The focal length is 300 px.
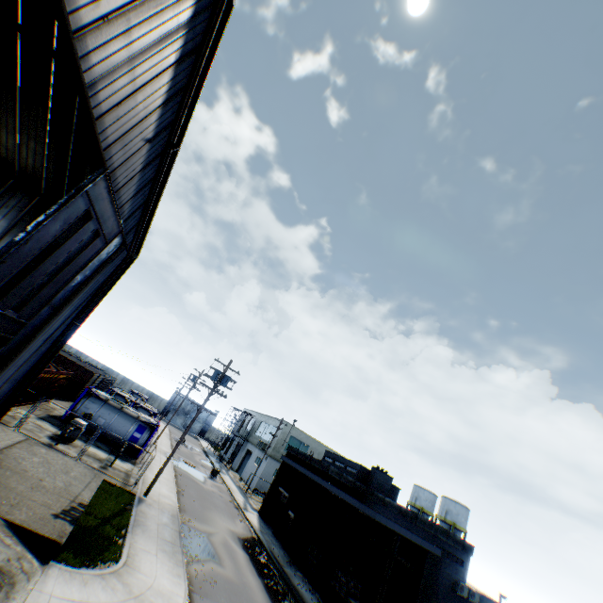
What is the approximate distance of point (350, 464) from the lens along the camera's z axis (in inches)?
1151

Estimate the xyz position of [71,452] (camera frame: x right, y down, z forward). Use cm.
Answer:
(-1466, 962, 1919)

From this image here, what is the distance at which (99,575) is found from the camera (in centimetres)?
1033

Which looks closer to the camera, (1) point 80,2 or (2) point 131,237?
(1) point 80,2

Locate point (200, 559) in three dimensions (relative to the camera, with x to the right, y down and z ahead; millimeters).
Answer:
(-5291, 13461, 15750)

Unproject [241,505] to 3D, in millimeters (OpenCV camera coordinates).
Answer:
(-6093, 20773, 30703)

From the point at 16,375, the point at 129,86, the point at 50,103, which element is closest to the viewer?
the point at 129,86

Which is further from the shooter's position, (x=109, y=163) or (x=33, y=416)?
(x=33, y=416)

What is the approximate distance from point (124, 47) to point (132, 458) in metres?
28.1

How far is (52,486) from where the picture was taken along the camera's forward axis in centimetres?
1293

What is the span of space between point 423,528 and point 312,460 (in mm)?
11126

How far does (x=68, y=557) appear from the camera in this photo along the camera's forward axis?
1032 centimetres

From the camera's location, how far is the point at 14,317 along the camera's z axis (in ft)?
36.3

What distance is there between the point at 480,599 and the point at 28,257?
3127 cm

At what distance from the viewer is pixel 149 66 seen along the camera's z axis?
917cm

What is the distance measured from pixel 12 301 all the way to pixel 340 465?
2976 cm

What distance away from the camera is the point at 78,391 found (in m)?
33.1

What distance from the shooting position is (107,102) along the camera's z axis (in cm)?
862

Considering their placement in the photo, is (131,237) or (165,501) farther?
(165,501)

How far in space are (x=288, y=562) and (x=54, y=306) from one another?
2329 cm

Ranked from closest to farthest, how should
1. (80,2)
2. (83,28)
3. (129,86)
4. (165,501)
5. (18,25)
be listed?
(80,2), (83,28), (129,86), (18,25), (165,501)

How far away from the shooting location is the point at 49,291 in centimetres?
1202

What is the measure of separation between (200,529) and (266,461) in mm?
24682
